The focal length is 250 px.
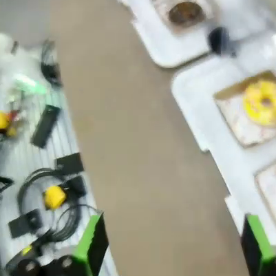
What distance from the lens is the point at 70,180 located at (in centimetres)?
71.4

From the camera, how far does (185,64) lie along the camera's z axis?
0.563 meters

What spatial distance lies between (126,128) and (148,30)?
0.276 m

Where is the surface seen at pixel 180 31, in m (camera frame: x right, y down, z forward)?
(0.102, -0.269, 0.580)

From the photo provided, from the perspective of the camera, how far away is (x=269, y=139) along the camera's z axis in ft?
1.443

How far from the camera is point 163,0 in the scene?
642 mm

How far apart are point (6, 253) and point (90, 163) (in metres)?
0.514

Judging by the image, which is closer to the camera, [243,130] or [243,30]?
[243,130]

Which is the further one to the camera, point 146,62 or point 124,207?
point 146,62

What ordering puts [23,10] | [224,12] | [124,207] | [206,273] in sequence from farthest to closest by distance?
[23,10], [224,12], [124,207], [206,273]

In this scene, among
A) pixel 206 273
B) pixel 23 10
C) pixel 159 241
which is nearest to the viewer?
pixel 206 273

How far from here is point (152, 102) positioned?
1.842 feet

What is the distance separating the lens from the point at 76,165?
2.396ft

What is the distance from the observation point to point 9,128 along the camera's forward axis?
83.8cm

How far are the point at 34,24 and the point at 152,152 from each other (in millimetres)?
1876

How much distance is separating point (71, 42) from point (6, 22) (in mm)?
1828

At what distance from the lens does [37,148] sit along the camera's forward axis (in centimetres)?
81.6

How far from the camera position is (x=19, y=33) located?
1.844 meters

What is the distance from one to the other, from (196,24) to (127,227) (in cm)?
50.0

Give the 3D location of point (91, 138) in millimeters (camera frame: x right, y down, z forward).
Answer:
(-109, 0, 584)

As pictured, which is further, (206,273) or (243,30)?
(243,30)

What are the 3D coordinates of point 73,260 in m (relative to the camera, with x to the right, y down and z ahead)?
(-0.028, 0.051, 0.094)

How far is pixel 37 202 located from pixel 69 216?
5.41 inches
